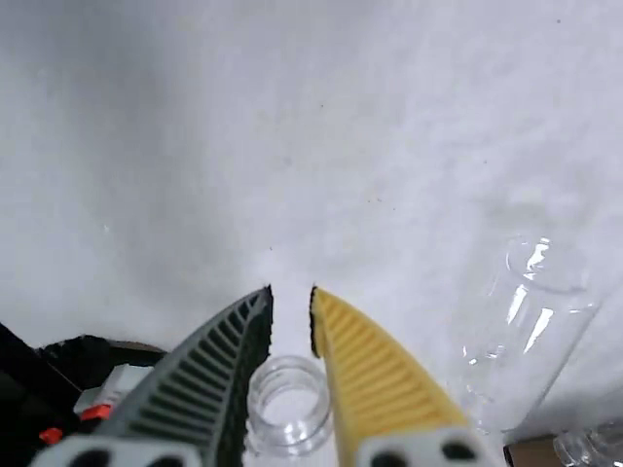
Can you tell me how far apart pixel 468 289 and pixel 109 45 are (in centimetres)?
17.5

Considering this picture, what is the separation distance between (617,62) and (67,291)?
0.810ft

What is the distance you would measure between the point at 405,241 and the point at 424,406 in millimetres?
106

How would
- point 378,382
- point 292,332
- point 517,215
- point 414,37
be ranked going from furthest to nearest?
point 292,332 > point 517,215 > point 414,37 > point 378,382

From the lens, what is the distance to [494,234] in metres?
0.186

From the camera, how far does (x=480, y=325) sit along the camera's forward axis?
21.7cm

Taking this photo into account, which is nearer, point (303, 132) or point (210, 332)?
point (210, 332)

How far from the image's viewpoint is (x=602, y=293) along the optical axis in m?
0.202

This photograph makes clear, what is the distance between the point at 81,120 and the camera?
0.163 m

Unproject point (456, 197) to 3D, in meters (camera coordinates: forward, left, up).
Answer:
(0.176, -0.058, 0.015)

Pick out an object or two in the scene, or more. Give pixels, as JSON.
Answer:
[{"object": "clear bottle", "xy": [287, 403]}]

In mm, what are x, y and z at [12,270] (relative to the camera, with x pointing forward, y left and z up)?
(210, 143, -17)

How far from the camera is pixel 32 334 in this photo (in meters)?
0.237

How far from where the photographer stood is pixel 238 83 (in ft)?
0.500

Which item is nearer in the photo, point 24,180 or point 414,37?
point 414,37

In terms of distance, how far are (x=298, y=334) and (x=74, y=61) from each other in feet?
0.502

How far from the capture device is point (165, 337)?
0.764 ft

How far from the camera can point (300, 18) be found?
0.140m
